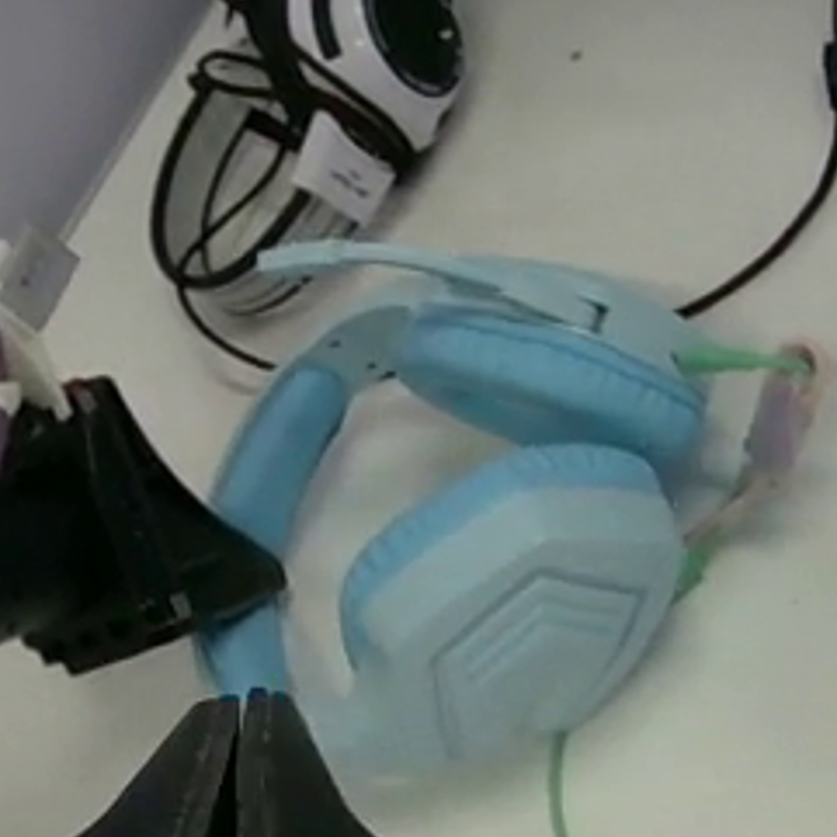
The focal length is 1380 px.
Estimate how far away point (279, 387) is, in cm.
54.7
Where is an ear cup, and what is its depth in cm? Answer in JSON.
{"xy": [529, 380], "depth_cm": 42.4}
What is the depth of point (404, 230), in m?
0.627
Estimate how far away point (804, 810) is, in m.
0.402
